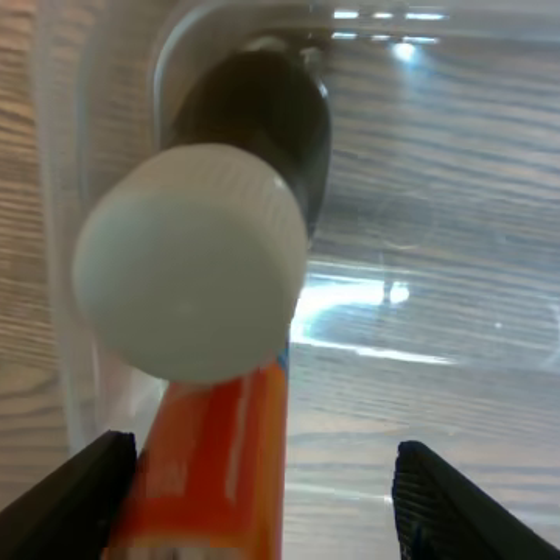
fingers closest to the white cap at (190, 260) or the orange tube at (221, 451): the orange tube
